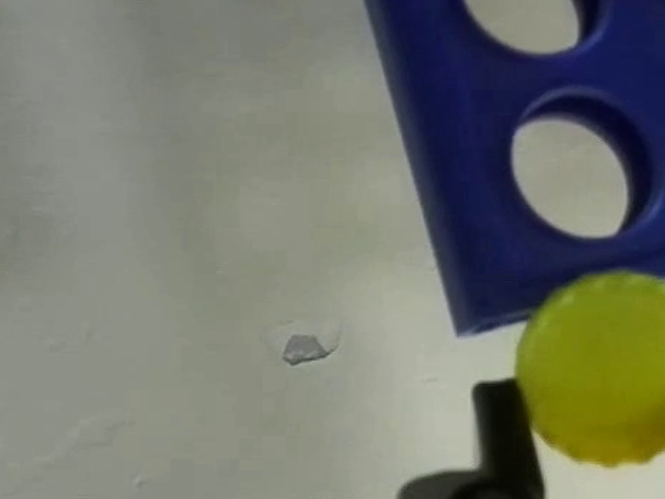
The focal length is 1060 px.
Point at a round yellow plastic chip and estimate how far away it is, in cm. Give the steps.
Pixel: (619, 356)
Endpoints: (617, 273), (617, 463)
Span in pixels = 463 - 273 = 190 px
True span ~ 3.0 cm
Distance from the camera = focal length * true span / span in pixels = 1060 * 3.0 / 190 = 16.7 cm
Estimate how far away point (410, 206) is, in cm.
33.3
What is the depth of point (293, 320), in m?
0.316
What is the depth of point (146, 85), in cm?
31.5
